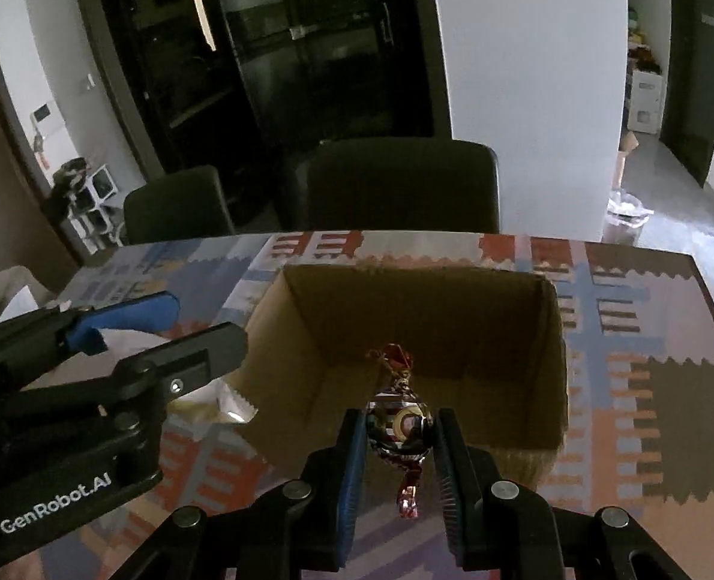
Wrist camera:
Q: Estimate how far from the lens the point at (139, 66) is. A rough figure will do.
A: Close to 1.4 metres.
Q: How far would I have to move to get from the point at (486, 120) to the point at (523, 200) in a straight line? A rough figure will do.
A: Approximately 0.3 metres.
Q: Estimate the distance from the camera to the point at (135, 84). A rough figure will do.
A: Approximately 1.4 metres.
